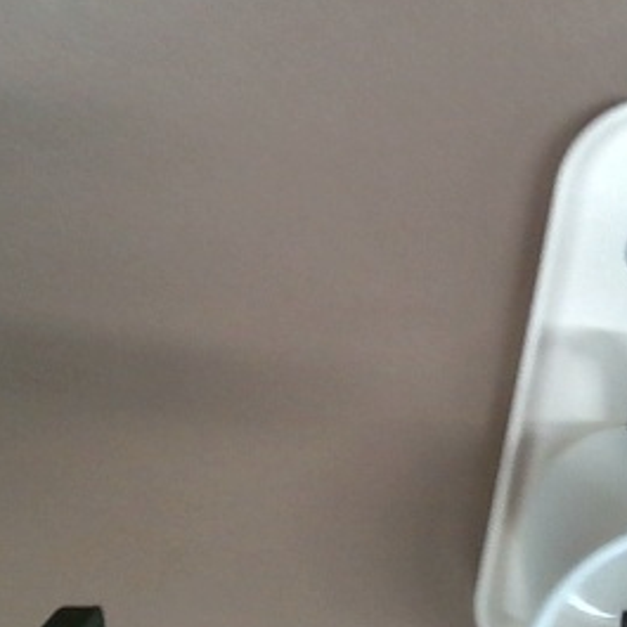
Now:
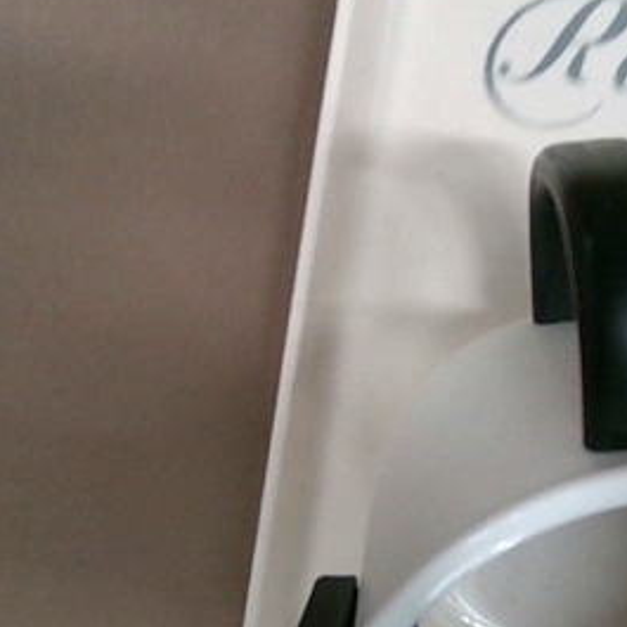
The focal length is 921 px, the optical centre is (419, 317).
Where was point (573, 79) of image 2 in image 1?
out of view
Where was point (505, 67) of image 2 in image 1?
out of view
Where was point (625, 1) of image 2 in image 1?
out of view
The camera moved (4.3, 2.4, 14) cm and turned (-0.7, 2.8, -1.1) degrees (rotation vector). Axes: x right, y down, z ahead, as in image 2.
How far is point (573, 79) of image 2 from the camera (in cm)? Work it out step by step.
Same point in image 1: out of view, so can't triangulate
Depth by eye ~ 18.0 cm
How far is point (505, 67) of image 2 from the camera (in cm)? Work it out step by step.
Same point in image 1: out of view, so can't triangulate
Depth by eye ~ 17.9 cm
